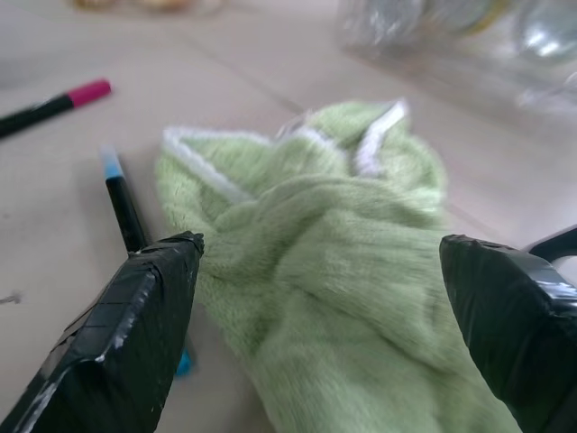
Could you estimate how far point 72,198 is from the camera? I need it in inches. 6.9 inches
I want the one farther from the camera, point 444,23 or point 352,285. point 444,23
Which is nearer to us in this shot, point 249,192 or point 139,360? point 139,360
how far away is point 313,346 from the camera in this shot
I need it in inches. 4.1 inches
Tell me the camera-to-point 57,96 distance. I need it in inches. 8.9 inches
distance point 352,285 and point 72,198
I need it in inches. 5.7 inches
